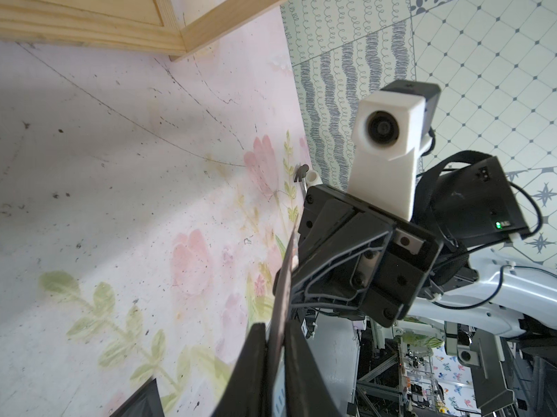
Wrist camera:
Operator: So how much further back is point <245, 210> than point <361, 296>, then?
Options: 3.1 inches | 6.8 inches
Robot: 6.8 inches
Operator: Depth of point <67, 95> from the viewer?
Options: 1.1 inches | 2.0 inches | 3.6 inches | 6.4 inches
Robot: 6.4 inches
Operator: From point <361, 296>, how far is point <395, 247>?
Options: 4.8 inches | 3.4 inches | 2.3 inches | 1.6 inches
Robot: 1.6 inches
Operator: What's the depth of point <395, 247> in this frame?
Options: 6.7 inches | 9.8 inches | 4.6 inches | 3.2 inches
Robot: 6.7 inches
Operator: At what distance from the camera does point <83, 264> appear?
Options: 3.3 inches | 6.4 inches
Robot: 6.4 inches
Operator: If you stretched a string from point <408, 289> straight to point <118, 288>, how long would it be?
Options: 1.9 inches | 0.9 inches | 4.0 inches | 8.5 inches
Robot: 8.5 inches
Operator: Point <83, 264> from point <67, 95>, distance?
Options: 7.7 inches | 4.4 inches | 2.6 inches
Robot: 4.4 inches
